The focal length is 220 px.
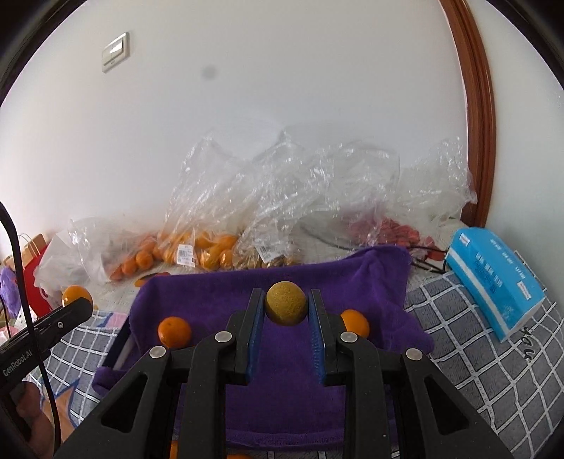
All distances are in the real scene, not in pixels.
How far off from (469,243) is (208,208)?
400 millimetres

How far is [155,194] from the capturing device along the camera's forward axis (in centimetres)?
40.6

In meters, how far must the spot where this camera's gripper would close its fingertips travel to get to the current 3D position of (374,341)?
0.126

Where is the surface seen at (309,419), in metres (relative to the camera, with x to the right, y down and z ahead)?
(0.020, 0.152, 0.137)

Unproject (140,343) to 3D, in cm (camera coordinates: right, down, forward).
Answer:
(-18.3, 12.9, 20.5)

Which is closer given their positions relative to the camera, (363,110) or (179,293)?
(179,293)

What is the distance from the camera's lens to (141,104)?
30.9 centimetres

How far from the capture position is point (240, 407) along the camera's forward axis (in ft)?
0.501

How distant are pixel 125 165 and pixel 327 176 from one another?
455mm

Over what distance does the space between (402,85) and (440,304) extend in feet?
1.282

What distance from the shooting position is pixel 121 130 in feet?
1.086

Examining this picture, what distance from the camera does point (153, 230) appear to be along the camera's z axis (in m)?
0.440

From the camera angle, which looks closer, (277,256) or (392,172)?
(392,172)

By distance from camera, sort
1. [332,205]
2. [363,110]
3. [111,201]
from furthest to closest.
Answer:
[111,201]
[363,110]
[332,205]

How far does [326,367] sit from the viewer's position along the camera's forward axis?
64 mm

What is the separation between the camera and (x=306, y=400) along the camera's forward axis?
0.506 ft

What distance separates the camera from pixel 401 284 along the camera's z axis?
9.70 inches

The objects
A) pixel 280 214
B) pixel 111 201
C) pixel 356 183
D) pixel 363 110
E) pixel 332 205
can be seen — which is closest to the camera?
pixel 356 183

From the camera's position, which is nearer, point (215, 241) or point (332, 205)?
point (332, 205)

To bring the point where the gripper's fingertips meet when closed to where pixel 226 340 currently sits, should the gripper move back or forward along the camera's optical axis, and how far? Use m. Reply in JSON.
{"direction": "back", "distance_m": 0.056}

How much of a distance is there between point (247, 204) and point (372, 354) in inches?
12.50

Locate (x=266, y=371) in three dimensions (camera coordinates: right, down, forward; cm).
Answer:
(-1.9, 12.9, 18.6)

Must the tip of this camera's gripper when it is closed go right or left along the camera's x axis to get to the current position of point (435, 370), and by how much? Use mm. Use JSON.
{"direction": "right", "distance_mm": 50}

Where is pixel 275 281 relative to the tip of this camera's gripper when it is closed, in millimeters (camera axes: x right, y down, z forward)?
(-14, 17, 148)

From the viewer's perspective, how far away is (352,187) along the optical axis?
0.240m

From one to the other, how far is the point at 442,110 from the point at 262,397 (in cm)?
56.8

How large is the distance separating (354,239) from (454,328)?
186 millimetres
